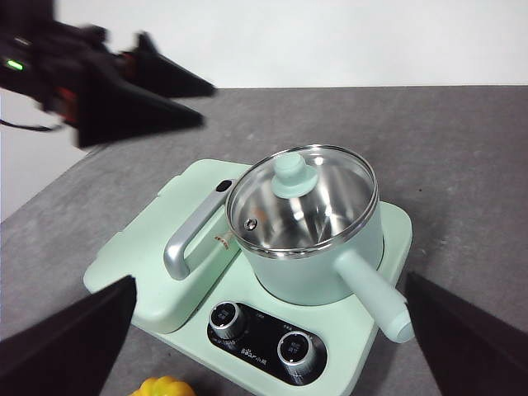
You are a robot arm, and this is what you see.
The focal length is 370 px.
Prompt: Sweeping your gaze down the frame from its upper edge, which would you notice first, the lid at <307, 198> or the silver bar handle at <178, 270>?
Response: The lid.

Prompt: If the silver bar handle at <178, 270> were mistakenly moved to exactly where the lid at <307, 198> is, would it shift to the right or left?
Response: Right.

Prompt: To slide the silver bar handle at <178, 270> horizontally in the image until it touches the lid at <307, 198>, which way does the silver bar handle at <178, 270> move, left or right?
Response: Right.

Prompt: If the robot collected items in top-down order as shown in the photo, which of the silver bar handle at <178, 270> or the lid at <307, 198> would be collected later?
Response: The silver bar handle.

